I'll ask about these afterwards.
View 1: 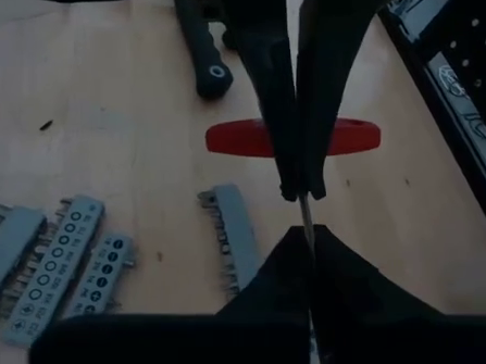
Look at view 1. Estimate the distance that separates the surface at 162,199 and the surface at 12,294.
9.6 centimetres.
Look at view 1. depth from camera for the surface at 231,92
32.3 centimetres.
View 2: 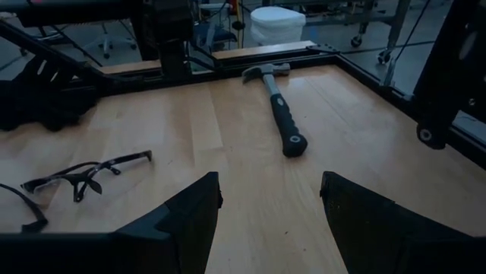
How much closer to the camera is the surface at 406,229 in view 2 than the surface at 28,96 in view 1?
19.7 centimetres.
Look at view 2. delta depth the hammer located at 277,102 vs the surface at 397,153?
8.1 centimetres.
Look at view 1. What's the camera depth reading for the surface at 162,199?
24.6 centimetres.
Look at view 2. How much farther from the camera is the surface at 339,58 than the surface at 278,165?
24.2 centimetres.
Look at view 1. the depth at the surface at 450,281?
28.5 centimetres.
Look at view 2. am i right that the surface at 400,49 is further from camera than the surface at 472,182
Yep.
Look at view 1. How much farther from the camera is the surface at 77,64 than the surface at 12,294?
9.7 centimetres.
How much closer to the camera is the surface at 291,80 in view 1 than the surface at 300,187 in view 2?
18.4 centimetres.
